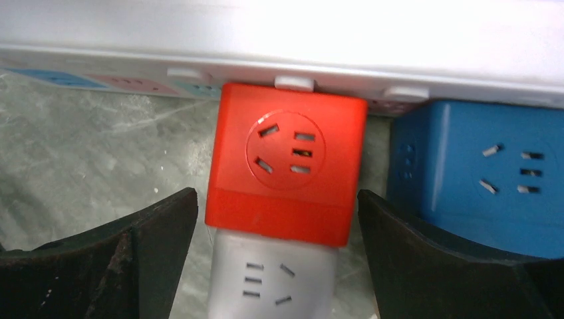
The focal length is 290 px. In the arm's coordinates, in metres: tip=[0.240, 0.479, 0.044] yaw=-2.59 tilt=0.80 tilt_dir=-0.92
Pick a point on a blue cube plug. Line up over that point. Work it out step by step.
Blue cube plug: pixel (485, 173)
Going straight down, the gripper lands at: (276, 194)
Offset right in the picture ≈ 0.085 m
Offset up in the picture ≈ 0.016 m
Picture right, in the arm's axes = (cos(yaw), sin(yaw)) = (cos(-2.59), sin(-2.59)) = (-0.852, -0.524)
Picture up, in the arm's axes = (-sin(yaw), cos(yaw)) = (0.524, -0.852)
Move = offset right × picture right + offset up × picture up = 0.085 × (-0.852, -0.524) + 0.016 × (0.524, -0.852) = (-0.064, -0.058) m
New position = tip + move = (0.240, 0.479) + (-0.064, -0.058) = (0.176, 0.421) m
Distance to move = √((-0.064)² + (-0.058)²) = 0.086 m
Lined up to begin with (within 0.02 m)? 0.086 ≥ 0.02, so no
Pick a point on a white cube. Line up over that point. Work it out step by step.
White cube: pixel (266, 279)
Going straight down, the gripper lands at: (276, 194)
Offset right in the picture ≈ 0.000 m
Offset up in the picture ≈ -0.033 m
Picture right, in the arm's axes = (cos(yaw), sin(yaw)) = (cos(-2.59), sin(-2.59)) = (-0.852, -0.524)
Picture up, in the arm's axes = (-sin(yaw), cos(yaw)) = (0.524, -0.852)
Move = offset right × picture right + offset up × picture up = 0.000 × (-0.852, -0.524) + (-0.033) × (0.524, -0.852) = (-0.017, 0.028) m
New position = tip + move = (0.240, 0.479) + (-0.017, 0.028) = (0.223, 0.507) m
Distance to move = √((-0.017)² + 0.028²) = 0.033 m
Lined up to begin with (within 0.02 m)? 0.033 ≥ 0.02, so no
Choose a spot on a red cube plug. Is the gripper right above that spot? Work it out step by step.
Red cube plug: pixel (286, 163)
Going straight down, the gripper lands at: (276, 194)
Offset right in the picture ≈ 0.010 m
Offset up in the picture ≈ 0.020 m
Picture right, in the arm's axes = (cos(yaw), sin(yaw)) = (cos(-2.59), sin(-2.59)) = (-0.852, -0.524)
Picture up, in the arm's axes = (-sin(yaw), cos(yaw)) = (0.524, -0.852)
Move = offset right × picture right + offset up × picture up = 0.010 × (-0.852, -0.524) + 0.020 × (0.524, -0.852) = (0.002, -0.022) m
New position = tip + move = (0.240, 0.479) + (0.002, -0.022) = (0.242, 0.457) m
Distance to move = √(0.002² + (-0.022)²) = 0.022 m
Lined up (within 0.02 m)? 0.022 ≥ 0.02, so no
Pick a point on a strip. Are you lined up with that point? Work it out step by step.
Strip: pixel (279, 39)
Going straight down, the gripper lands at: (276, 194)
Offset right in the picture ≈ 0.009 m
Offset up in the picture ≈ 0.061 m
Picture right, in the arm's axes = (cos(yaw), sin(yaw)) = (cos(-2.59), sin(-2.59)) = (-0.852, -0.524)
Picture up, in the arm's axes = (-sin(yaw), cos(yaw)) = (0.524, -0.852)
Move = offset right × picture right + offset up × picture up = 0.009 × (-0.852, -0.524) + 0.061 × (0.524, -0.852) = (0.024, -0.057) m
New position = tip + move = (0.240, 0.479) + (0.024, -0.057) = (0.264, 0.422) m
Distance to move = √(0.024² + (-0.057)²) = 0.062 m
Lined up (within 0.02 m)? 0.062 ≥ 0.02, so no
